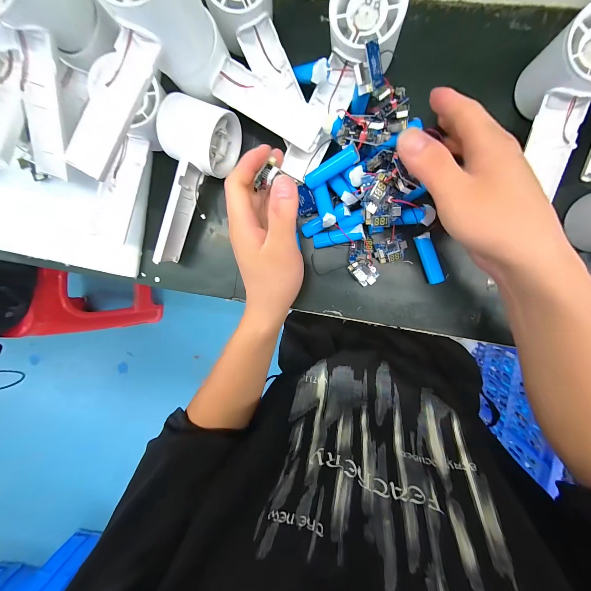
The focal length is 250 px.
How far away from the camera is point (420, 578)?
0.156m

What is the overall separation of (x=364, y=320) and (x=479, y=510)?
6.82 inches

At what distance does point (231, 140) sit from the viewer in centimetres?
25.2

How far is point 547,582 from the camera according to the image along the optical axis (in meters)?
0.154

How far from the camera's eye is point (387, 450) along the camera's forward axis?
241mm

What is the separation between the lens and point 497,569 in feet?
0.529

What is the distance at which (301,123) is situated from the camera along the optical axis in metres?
0.231

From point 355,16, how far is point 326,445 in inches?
14.30

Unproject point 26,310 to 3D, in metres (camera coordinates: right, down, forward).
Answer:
(-0.718, 0.039, 0.669)

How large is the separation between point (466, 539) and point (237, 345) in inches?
8.89

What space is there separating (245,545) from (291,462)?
0.070m

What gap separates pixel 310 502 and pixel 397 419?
0.442 feet

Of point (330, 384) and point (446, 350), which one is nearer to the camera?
point (330, 384)

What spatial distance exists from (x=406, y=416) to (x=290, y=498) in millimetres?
149

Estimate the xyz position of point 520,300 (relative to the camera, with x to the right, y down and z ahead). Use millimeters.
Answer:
(157, 4, 175)

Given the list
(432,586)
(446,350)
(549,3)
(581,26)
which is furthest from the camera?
(446,350)

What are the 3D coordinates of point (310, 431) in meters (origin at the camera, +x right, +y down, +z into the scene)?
(0.015, 0.142, 0.260)

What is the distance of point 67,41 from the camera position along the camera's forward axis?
21.6 centimetres

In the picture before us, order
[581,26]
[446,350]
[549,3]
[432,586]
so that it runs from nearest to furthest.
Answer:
1. [432,586]
2. [581,26]
3. [549,3]
4. [446,350]

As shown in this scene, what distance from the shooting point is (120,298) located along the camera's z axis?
4.317ft

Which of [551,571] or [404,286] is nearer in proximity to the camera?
[551,571]

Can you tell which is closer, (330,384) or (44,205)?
(330,384)

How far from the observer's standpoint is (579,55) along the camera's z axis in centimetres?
18.5
